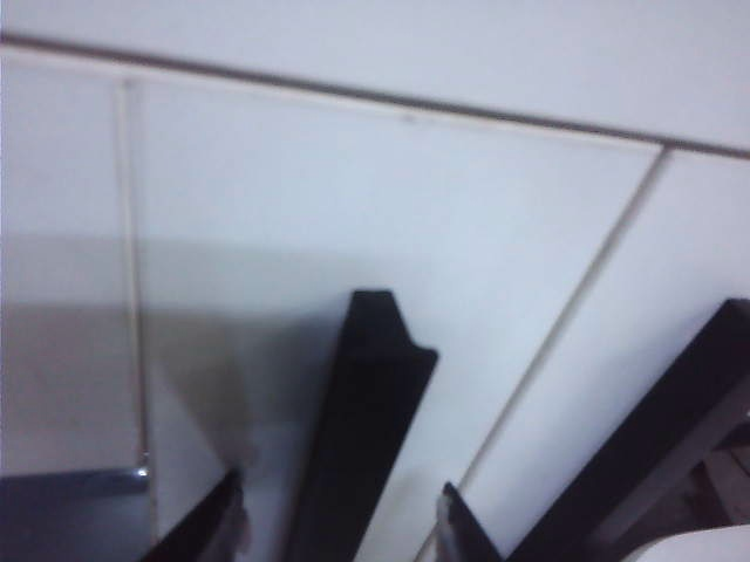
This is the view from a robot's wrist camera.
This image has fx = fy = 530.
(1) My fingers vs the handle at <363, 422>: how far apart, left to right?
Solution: Right: 0.6 cm.
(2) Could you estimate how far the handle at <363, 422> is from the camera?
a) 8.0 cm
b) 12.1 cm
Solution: a
